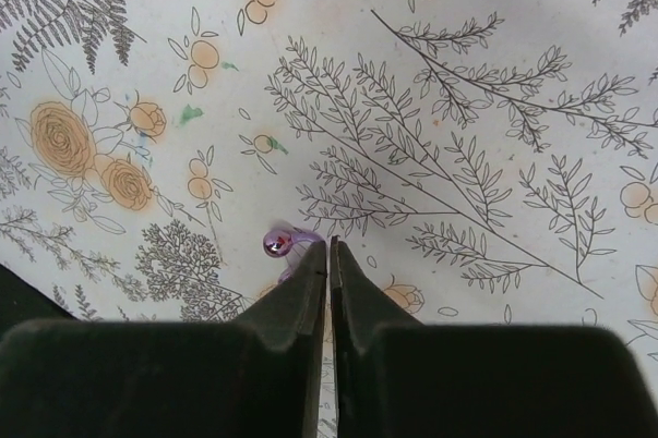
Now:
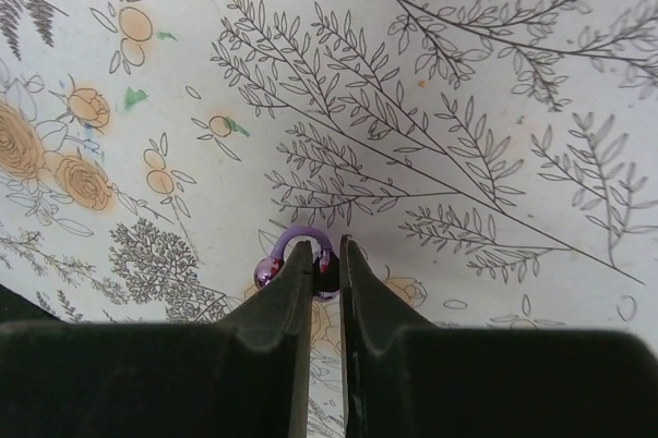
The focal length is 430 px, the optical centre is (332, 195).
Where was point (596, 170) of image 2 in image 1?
[568, 201]
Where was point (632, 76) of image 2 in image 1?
[596, 130]
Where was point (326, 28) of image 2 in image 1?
[365, 73]
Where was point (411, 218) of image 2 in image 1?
[417, 232]
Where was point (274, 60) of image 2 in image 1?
[318, 94]
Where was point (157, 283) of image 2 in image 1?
[178, 282]
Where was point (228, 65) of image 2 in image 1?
[279, 95]
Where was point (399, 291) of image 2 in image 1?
[400, 297]
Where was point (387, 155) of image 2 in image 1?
[403, 178]
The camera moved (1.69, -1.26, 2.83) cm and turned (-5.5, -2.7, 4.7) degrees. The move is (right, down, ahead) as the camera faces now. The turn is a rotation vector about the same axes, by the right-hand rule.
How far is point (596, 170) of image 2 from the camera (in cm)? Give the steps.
Same point in image 1: (568, 201)
Lens distortion: small
Without the rotation = (568, 201) rotated by (5.5, 2.7, -4.7) degrees = (594, 138)
Disparity in y = 138 - 170 = -32 px
Pixels from centre = 138 - 195 = -57 px
Depth = (focal length · move down - pixels from centre · move ahead) / disparity = (430 · (-1.26) - (-57) · 2.83) / (-32) = (-541.8 - (-161.31)) / (-32) = -380.49 / (-32) = 11.9 cm
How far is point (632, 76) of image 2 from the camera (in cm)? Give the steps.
Same point in image 1: (596, 130)
Lens distortion: small
Without the rotation = (596, 130) rotated by (5.5, 2.7, -4.7) degrees = (623, 61)
Disparity in y = 61 - 76 = -15 px
Pixels from centre = 61 - 195 = -134 px
Depth = (focal length · move down - pixels from centre · move ahead) / disparity = (430 · (-1.26) - (-134) · 2.83) / (-15) = (-541.8 - (-379.22)) / (-15) = -162.58 / (-15) = 10.8 cm
